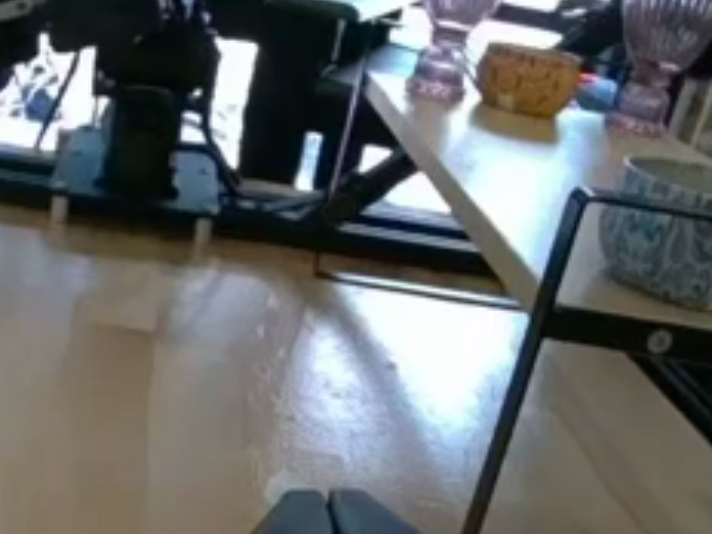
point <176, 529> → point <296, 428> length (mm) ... 116
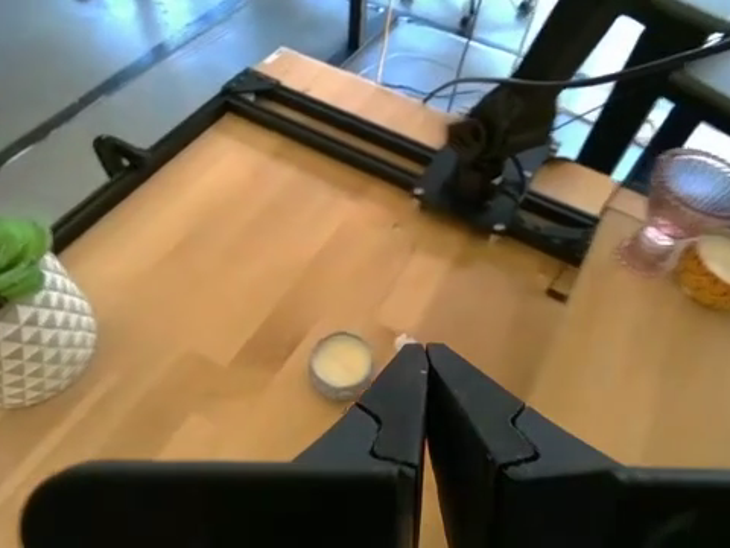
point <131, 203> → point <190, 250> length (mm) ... 108
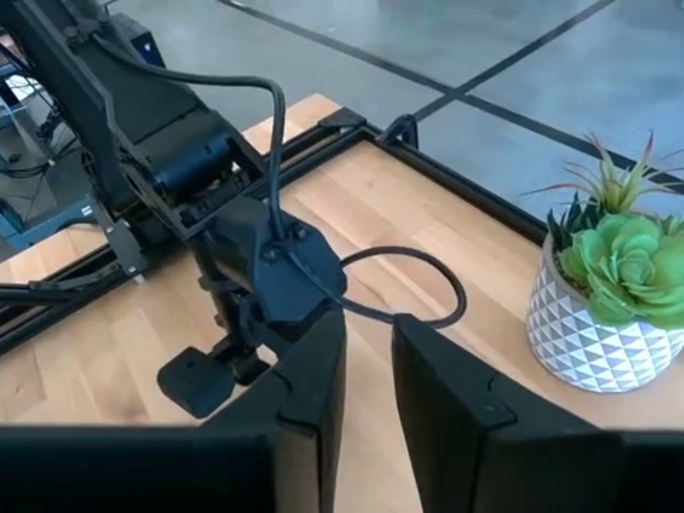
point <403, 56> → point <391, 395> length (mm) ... 2646
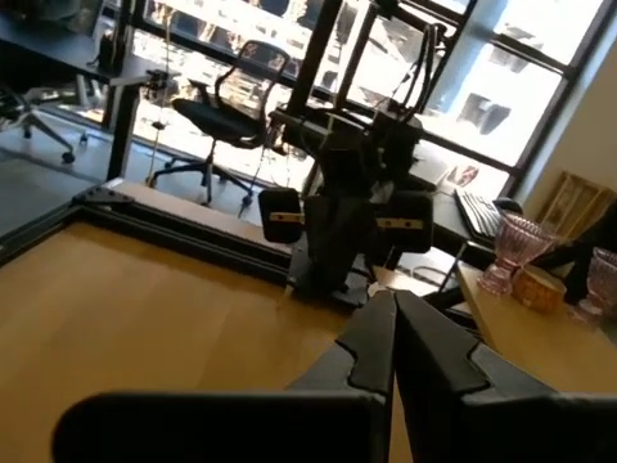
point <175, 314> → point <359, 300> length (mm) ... 255
